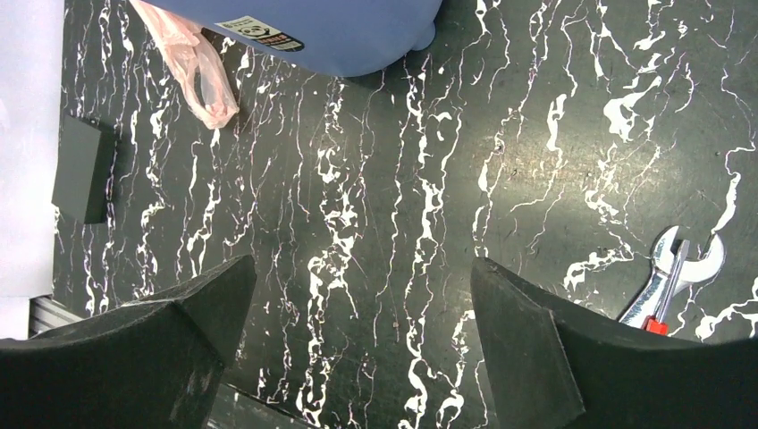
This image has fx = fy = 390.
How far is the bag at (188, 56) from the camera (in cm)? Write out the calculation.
True span ≈ 6.3 cm
Opposite edges: (169, 67), (210, 44)
Span in the image = sqrt((210 - 169)^2 + (67 - 44)^2) = 47 px
Depth = focal length * true span / span in the image = 390 * 6.3 / 47 = 52.3 cm
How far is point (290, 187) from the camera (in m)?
0.49
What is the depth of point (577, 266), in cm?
36.2
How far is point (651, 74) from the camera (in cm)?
33.1
